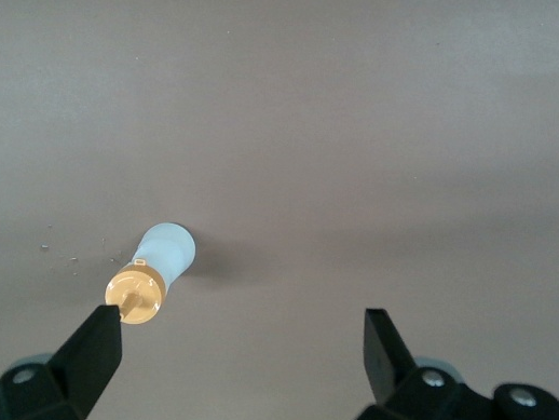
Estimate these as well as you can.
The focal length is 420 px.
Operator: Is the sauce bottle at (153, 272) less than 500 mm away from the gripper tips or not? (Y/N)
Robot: Y.
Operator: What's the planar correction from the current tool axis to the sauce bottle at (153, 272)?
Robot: 102 mm left and 69 mm down.
